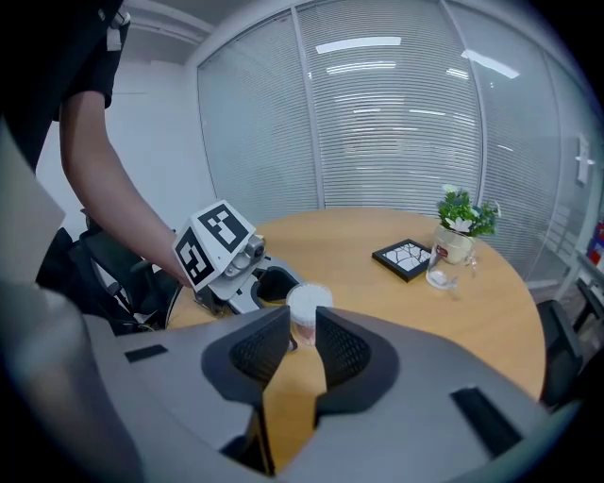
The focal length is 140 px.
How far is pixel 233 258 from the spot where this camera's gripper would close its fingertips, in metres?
0.10

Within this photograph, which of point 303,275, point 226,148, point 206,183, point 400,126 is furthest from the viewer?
point 206,183

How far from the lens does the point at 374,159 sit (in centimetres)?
74.9

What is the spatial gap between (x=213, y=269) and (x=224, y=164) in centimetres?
140.5

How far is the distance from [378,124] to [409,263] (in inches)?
33.00

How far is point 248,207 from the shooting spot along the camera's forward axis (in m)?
1.25

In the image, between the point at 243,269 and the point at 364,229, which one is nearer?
the point at 243,269

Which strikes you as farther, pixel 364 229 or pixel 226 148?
pixel 226 148

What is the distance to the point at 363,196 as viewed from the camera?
0.87m

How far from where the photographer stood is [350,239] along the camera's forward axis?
0.45 meters

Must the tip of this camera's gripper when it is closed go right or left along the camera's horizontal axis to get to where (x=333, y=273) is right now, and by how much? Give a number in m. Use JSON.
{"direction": "right", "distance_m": 0.076}

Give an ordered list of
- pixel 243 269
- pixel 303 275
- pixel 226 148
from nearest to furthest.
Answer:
pixel 243 269, pixel 303 275, pixel 226 148

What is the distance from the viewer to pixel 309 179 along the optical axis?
96.1 cm

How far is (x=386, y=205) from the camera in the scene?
2.739 ft

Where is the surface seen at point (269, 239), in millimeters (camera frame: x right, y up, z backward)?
(-125, 1, -523)

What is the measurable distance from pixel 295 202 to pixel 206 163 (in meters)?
1.05

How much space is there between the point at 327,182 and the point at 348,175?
145 mm

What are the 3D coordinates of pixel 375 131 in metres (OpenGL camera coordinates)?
(0.426, 0.637, -0.670)

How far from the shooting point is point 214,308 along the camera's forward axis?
16.2 centimetres

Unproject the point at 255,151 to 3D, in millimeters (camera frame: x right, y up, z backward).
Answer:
(-376, 696, -992)

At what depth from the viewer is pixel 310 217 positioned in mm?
708

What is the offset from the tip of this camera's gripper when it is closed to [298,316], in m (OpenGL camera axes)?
(0.002, -0.032, -0.039)

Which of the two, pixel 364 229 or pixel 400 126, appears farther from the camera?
pixel 400 126

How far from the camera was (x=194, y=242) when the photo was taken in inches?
4.79

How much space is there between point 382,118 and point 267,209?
1061mm

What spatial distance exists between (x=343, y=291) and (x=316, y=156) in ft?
2.90

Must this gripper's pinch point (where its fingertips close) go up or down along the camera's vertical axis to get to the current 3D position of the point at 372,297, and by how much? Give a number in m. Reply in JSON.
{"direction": "down", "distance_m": 0.053}
